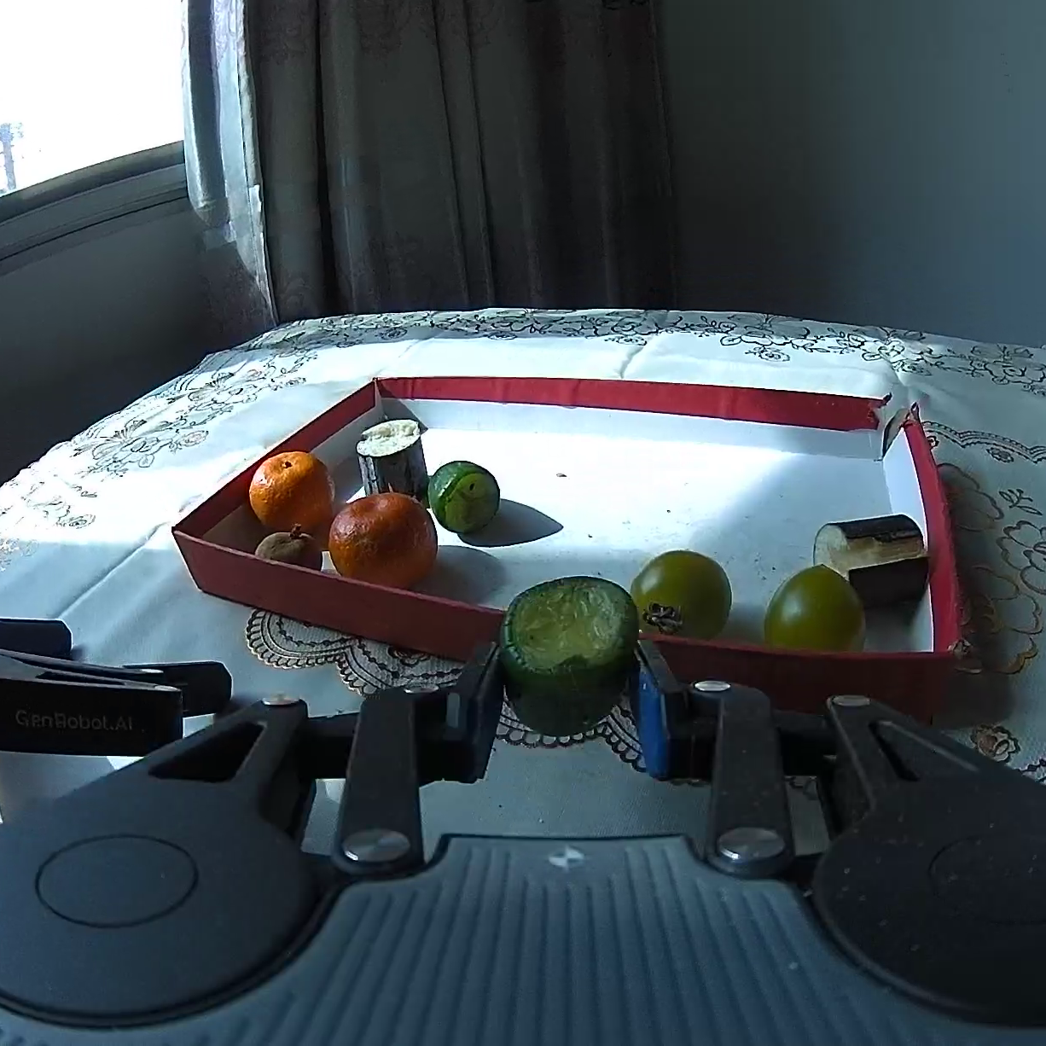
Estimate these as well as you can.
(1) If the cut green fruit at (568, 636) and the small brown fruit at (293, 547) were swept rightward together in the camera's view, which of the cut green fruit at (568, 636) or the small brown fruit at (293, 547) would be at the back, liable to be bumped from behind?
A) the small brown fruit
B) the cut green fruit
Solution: A
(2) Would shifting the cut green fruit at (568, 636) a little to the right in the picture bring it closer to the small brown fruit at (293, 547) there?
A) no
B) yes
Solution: A
